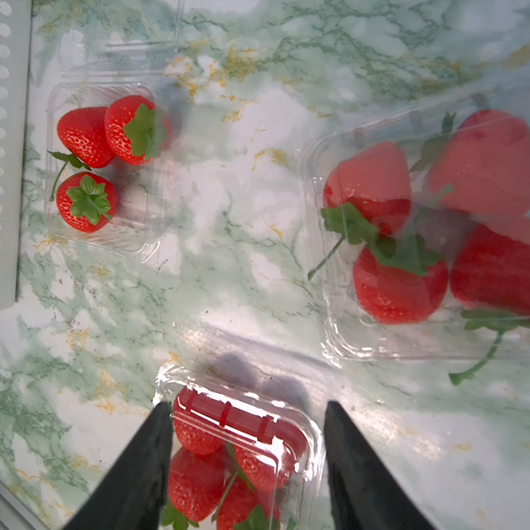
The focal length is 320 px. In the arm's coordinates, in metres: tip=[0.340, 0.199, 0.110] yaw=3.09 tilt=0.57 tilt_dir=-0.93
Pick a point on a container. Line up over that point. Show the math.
Container: at (489, 183)
Going straight down, the gripper lands at: (305, 325)
Error right in the image ≈ 0.076 m
Error up in the image ≈ 0.070 m
Image right, in the arm's axes = (cos(yaw), sin(yaw)) = (cos(3.09), sin(3.09)) = (-0.999, 0.052)
Image up, in the arm's axes = (-sin(yaw), cos(yaw)) = (-0.052, -0.999)
Move = error right × image right + error up × image up = 0.076 × (-0.999, 0.052) + 0.070 × (-0.052, -0.999) = (-0.080, -0.066) m
New position = tip + move = (0.340, 0.199) + (-0.080, -0.066) = (0.260, 0.133) m
Length of the move = √((-0.080)² + (-0.066)²) = 0.104 m
Lined up before moving (within 0.02 m)? 0.104 ≥ 0.02, so no
